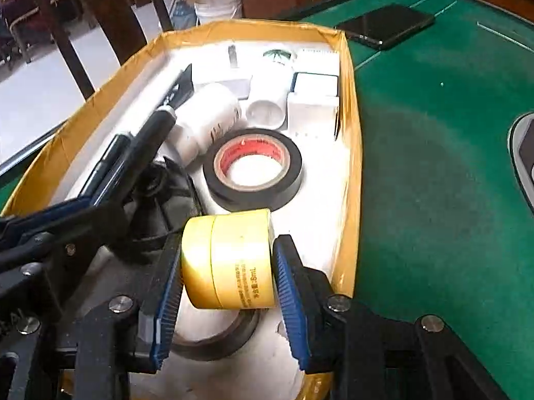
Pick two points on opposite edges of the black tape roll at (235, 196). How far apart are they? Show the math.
Physical span ≈ 5.8 cm
Edges: (203, 170), (301, 168)
Span in pixels = sqrt((301 - 203)^2 + (170 - 168)^2) = 98 px
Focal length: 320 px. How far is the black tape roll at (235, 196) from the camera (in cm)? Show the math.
Distance from the camera = focal length * physical span / span in pixels = 320 * 5.8 / 98 = 18.9 cm
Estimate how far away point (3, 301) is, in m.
0.062
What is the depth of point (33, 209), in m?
0.176
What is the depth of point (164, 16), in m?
0.881
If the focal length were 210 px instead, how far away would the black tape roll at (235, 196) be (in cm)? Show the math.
Distance from the camera = focal length * physical span / span in pixels = 210 * 5.8 / 98 = 12.4 cm
